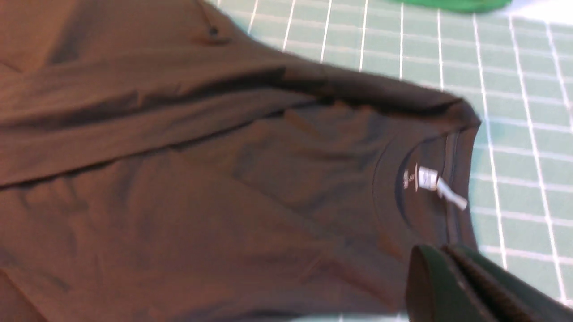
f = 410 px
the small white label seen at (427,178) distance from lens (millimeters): 421
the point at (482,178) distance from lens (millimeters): 429
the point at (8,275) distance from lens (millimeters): 348
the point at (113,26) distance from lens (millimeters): 507
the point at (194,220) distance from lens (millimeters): 384
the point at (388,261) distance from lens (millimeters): 373
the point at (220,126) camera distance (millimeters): 440
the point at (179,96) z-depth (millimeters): 453
